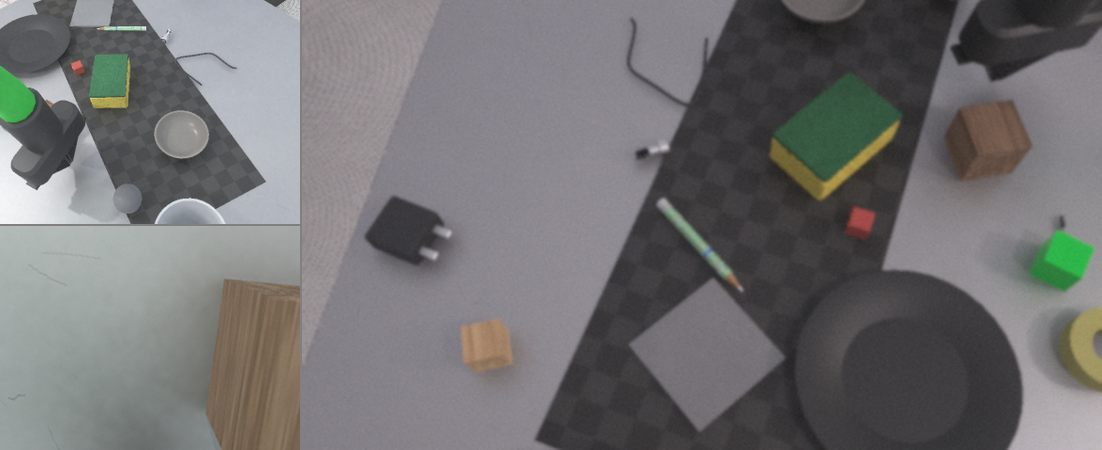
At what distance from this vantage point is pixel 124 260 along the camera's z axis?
0.14m

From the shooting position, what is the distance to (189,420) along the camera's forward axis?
0.505ft

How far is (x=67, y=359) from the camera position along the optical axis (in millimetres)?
147

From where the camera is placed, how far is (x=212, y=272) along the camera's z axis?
5.61 inches

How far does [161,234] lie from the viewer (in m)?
0.14

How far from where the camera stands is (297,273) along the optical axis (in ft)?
0.47

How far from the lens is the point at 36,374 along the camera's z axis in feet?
0.48

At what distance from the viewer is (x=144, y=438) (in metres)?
0.15
